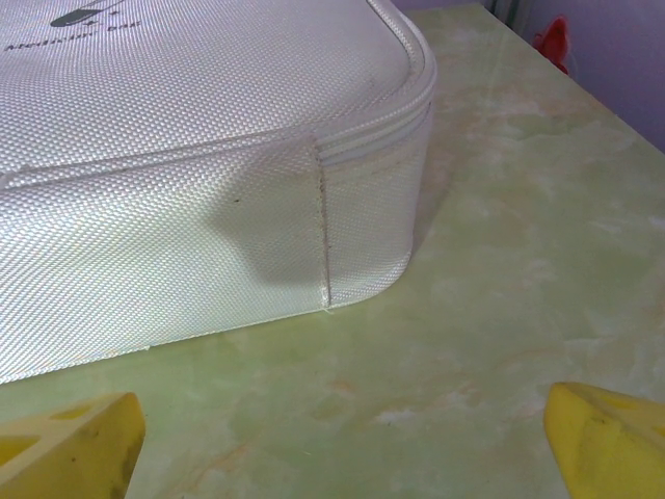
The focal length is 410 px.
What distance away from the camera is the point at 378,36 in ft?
0.480

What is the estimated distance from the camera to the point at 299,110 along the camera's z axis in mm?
119

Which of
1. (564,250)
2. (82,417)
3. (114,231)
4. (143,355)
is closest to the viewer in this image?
(82,417)

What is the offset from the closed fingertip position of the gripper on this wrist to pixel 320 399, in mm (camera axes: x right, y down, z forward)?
(-7, 21, 63)

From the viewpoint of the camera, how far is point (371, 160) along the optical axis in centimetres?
12.8

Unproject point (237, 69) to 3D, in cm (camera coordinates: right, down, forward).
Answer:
(-3.2, -6.0, 13.3)

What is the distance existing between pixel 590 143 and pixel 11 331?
0.311 m

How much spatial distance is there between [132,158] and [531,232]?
0.606 feet

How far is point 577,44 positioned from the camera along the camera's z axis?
1.144 ft

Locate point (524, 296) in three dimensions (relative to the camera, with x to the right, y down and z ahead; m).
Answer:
(0.086, 0.021, 0.183)

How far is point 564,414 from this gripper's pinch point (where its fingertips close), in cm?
4.8

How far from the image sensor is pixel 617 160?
242 millimetres

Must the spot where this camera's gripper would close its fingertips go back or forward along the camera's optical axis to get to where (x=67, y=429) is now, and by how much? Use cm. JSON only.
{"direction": "back", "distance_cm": 2.1}

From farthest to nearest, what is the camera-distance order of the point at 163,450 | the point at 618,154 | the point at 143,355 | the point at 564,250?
the point at 618,154 → the point at 564,250 → the point at 143,355 → the point at 163,450

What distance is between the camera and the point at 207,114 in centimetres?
11.7

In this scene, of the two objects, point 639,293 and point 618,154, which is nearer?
point 639,293

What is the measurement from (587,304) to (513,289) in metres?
0.032

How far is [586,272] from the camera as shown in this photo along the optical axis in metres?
0.191

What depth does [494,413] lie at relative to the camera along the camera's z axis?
15.1 centimetres

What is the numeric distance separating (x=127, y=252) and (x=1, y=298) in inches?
1.68

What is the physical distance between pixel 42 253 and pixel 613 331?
0.704ft

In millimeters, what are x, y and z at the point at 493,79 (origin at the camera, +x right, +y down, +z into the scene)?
(121, -131, 309)

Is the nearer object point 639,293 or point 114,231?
point 114,231

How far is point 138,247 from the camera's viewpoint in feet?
0.411

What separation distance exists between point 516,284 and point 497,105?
0.156m

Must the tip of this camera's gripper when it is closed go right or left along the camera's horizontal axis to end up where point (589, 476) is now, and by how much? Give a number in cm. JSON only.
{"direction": "right", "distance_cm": 4.8}

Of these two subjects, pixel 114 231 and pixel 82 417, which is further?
pixel 114 231
